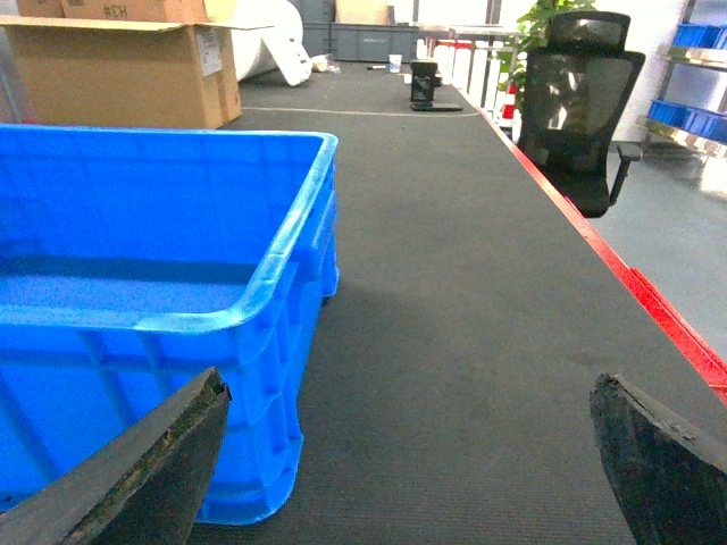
Of the red edge strip at 648,305 and the black office chair at 581,97, the one nearer the lens is the red edge strip.
The z-distance from the camera to the spot at 386,525 is 30 centimetres.
The red edge strip at 648,305 lies at a distance from the black office chair at 581,97 of about 179 centimetres.
How much farther the spot at 601,125 is than the spot at 427,301 from the camera: 147 centimetres.
As the crow flies, the spot at 551,128 to the spot at 354,435 is 208 centimetres.
